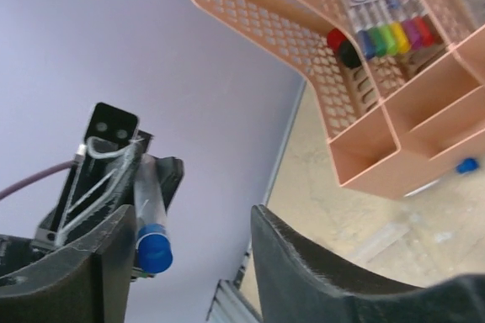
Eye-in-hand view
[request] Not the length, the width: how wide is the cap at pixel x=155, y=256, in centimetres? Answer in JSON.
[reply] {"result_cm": 1.2}
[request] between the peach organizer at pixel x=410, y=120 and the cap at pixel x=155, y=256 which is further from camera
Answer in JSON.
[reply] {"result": "peach organizer"}
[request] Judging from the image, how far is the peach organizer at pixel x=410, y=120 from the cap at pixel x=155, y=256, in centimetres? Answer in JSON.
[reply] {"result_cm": 37.4}
